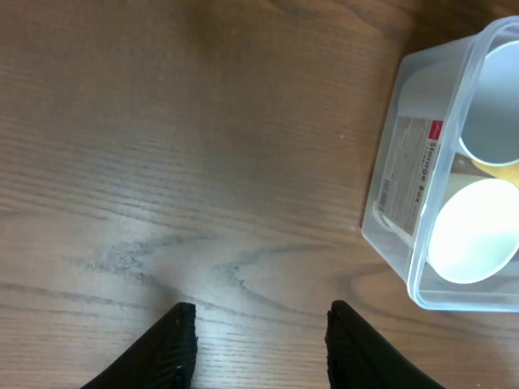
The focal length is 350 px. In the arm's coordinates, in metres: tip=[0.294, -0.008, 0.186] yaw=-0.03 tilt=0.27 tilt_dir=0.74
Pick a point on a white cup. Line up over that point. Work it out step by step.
White cup: at (518, 97)
Where the gripper would land: (204, 172)
Gap right in the picture ≈ 0.211 m
Gap up in the picture ≈ 0.061 m
Picture right, in the arm's axes = (cos(yaw), sin(yaw)) = (cos(-0.03), sin(-0.03)) = (1.000, -0.030)
Picture up, in the arm's axes = (-sin(yaw), cos(yaw)) = (0.030, 1.000)
Move = gap right × picture right + gap up × picture up = 0.211 × (1.000, -0.030) + 0.061 × (0.030, 1.000) = (0.213, 0.055) m
New position = tip + move = (0.294, -0.008) + (0.213, 0.055) = (0.507, 0.047) m
Length of the move = √(0.213² + 0.055²) = 0.220 m
Lined up before moving (within 0.02 m)? 0.220 ≥ 0.02, so no
